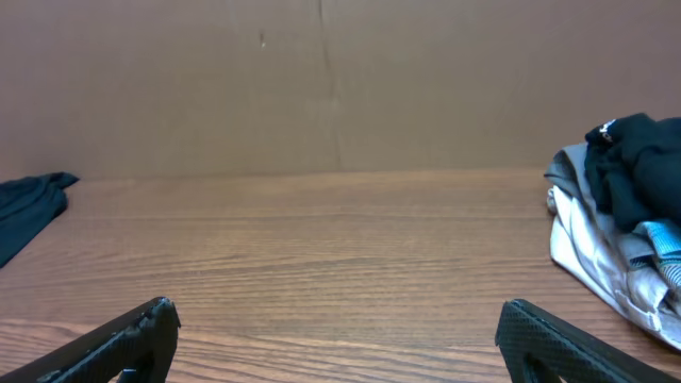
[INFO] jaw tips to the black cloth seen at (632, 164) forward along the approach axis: 20.4 centimetres.
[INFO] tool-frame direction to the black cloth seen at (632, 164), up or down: Down.
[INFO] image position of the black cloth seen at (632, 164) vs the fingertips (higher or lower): Higher.
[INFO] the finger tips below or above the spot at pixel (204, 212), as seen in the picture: Below.
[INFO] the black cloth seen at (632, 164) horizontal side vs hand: Right.
